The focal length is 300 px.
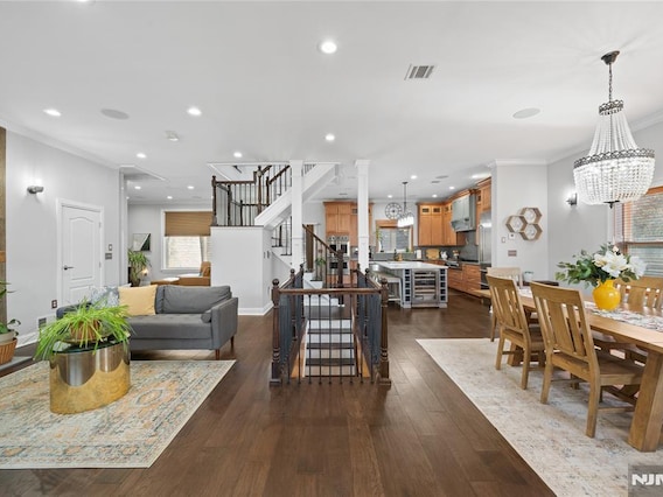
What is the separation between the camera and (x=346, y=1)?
2.05 m

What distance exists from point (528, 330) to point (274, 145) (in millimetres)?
4152

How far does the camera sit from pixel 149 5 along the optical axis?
2.07m

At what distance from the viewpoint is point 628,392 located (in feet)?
8.29

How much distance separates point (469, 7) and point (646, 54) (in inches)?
72.2

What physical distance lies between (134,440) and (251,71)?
3159 mm

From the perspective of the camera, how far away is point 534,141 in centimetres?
483

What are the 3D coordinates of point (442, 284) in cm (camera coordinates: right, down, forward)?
(240, 77, 656)

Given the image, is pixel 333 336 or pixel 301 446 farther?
pixel 333 336

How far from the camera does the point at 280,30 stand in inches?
91.9

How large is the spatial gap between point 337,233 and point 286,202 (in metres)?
3.75

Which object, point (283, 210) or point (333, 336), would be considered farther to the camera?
point (283, 210)

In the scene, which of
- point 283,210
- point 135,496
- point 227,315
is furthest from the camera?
point 283,210

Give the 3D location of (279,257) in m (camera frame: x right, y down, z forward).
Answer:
(-1.18, 0.20, 6.80)

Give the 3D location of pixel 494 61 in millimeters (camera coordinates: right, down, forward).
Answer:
(1456, -1679, 2722)

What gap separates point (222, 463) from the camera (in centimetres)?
186

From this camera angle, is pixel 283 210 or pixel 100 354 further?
pixel 283 210

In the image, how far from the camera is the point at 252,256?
238 inches

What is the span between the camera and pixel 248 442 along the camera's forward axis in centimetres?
206

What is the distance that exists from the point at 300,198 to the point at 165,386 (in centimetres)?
378

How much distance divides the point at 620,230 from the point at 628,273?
2.66 meters

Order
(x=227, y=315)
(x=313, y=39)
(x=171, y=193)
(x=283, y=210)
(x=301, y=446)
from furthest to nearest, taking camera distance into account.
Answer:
(x=171, y=193), (x=283, y=210), (x=227, y=315), (x=313, y=39), (x=301, y=446)

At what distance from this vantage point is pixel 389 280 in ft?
22.3
